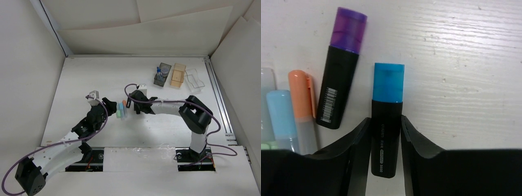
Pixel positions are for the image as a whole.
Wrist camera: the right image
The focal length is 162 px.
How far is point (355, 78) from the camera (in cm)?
14.9
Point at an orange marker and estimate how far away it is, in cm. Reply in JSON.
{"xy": [302, 106], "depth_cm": 14.1}
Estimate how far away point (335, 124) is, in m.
0.147
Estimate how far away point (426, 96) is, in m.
0.145
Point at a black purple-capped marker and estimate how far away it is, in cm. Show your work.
Position in the image: (341, 69)
Endpoints: (326, 127), (353, 10)
Span in pixels = √((353 - 326)² + (127 - 10)²) = 120 px
Physical span ≈ 10.2 cm
Distance from the camera = focal length × physical span / span in pixels = 162 × 10.2 / 120 = 13.8 cm
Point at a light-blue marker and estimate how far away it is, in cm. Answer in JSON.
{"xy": [283, 118], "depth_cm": 14.6}
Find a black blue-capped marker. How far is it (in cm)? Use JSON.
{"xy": [386, 118], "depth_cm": 13.4}
